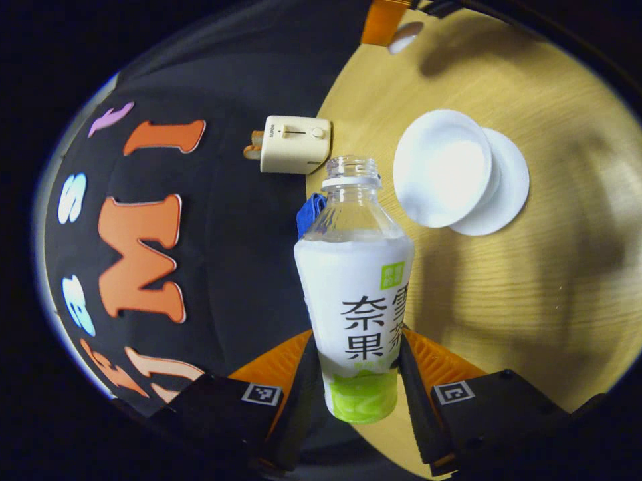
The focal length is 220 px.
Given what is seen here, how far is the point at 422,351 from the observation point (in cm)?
9.3

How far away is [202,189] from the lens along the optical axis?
21.58 inches

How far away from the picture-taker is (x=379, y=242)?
0.263 feet

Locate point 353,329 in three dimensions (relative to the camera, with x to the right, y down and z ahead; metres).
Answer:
(0.013, 0.044, 0.085)

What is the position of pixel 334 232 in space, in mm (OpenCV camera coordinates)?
(5, -4, 88)

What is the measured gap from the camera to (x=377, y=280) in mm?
80

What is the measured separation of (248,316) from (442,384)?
56.0 centimetres

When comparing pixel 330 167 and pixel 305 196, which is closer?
pixel 330 167

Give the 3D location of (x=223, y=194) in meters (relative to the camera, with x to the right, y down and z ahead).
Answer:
(-0.291, -0.152, 0.574)

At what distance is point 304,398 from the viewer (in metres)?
0.068

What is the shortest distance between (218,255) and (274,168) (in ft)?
0.979

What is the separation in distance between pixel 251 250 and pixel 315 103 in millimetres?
676

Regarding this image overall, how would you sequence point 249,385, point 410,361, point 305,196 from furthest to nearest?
point 305,196 > point 410,361 > point 249,385

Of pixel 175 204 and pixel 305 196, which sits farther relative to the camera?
pixel 305 196

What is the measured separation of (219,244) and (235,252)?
54 millimetres

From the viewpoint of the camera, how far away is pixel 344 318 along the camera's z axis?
85mm

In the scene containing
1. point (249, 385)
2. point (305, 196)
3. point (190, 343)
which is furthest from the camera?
point (305, 196)

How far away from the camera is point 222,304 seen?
0.511m

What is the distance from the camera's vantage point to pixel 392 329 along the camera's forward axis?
0.089m

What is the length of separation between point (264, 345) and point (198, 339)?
192 mm

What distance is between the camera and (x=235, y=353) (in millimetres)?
485

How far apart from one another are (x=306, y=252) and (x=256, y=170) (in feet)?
2.072
